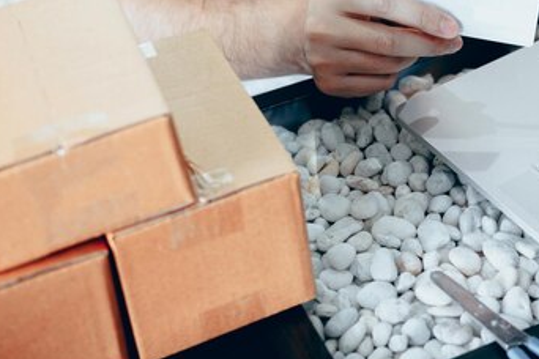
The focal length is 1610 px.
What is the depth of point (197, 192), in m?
0.913
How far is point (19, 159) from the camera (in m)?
0.854
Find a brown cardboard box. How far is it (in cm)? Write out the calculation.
Position in the image: (227, 219)
Endpoints: (205, 339), (208, 37)
Size in the image = √((208 - 205)² + (339 - 37)²) = 302 px
Physical size ≈ 17.6 cm
Depth = focal length · physical size / size in the image = 1610 · 17.6 / 302 = 93.8 cm
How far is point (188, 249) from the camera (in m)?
0.917
